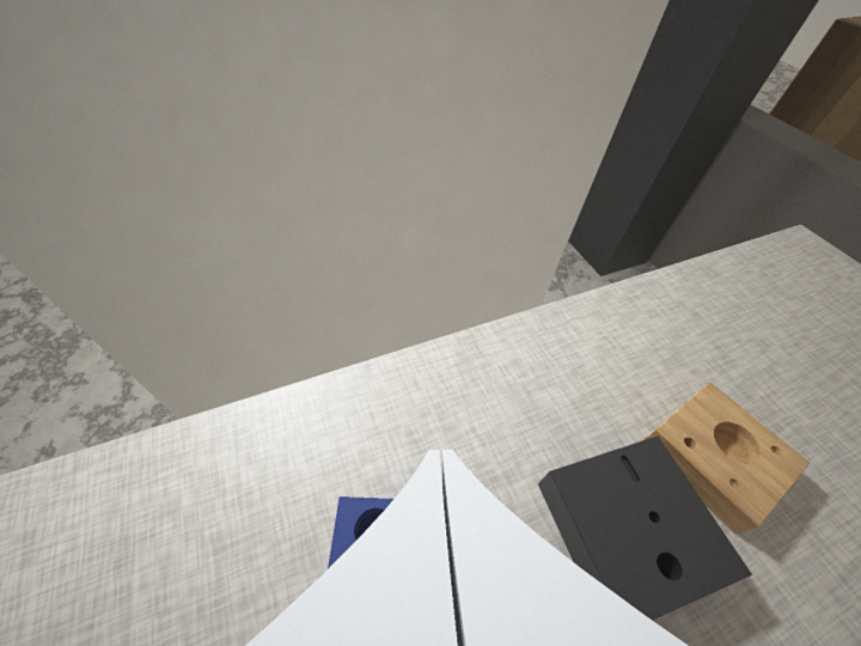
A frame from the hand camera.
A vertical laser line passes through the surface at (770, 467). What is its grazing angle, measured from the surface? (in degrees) About 90°.
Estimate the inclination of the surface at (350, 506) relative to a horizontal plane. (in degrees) About 0°.
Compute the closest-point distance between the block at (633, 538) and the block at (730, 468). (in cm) About 0.7 cm.
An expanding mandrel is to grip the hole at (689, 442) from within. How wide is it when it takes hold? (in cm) About 0.9 cm.
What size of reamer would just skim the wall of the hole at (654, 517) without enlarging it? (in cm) About 0.7 cm.
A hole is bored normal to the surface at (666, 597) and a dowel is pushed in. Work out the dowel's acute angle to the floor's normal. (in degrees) About 0°.
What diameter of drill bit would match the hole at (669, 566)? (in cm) About 1.5 cm.
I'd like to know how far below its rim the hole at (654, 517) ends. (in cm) About 1.0 cm.
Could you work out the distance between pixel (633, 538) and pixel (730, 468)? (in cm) About 9.9 cm.
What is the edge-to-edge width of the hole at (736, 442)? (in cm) About 3.2 cm.
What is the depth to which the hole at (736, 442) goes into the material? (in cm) About 1.7 cm.
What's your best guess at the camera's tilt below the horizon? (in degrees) About 52°.
